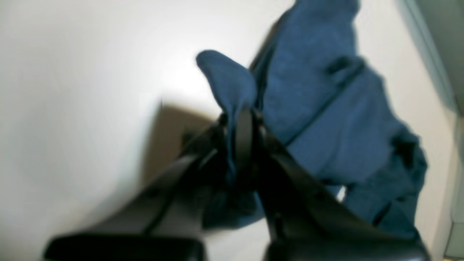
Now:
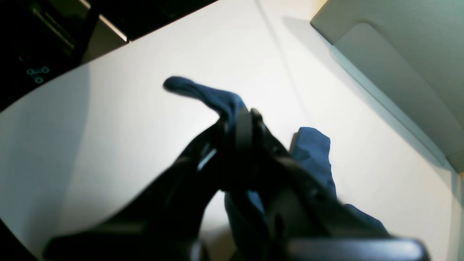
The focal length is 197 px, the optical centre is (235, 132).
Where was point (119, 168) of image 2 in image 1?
out of view
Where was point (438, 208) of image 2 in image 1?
[437, 156]
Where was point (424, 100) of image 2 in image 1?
[463, 14]
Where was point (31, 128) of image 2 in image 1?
out of view
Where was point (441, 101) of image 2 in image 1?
out of view
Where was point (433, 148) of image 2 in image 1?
[446, 83]
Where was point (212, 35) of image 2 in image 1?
out of view
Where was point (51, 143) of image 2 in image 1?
out of view
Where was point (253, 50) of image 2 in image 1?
out of view
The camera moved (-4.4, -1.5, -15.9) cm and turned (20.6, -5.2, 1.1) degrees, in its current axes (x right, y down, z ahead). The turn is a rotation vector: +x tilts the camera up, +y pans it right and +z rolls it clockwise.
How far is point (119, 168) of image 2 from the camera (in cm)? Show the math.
Same point in image 1: out of view, so can't triangulate
Depth by eye ≈ 26.5 cm
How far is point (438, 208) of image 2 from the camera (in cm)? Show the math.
Same point in image 1: (437, 156)
Lens distortion: too large to triangulate
Depth by eye ≈ 49.7 cm
